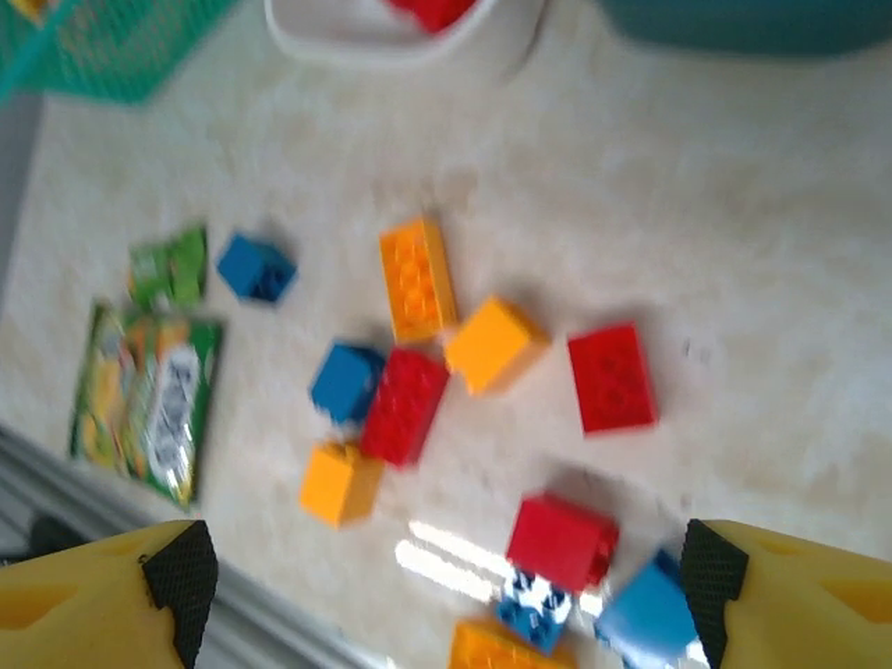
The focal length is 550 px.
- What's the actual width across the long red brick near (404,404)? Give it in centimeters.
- About 3.6 centimeters, judging by the image.
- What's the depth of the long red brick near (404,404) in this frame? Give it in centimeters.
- Looks like 30.3 centimeters.
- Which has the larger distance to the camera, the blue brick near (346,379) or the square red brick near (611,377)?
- The blue brick, it's more distant.
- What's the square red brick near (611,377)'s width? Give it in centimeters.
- Looks like 3.3 centimeters.
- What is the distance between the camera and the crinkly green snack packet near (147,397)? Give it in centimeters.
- Around 40.5 centimeters.
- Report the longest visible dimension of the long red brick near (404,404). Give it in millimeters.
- It measures roughly 66 millimeters.
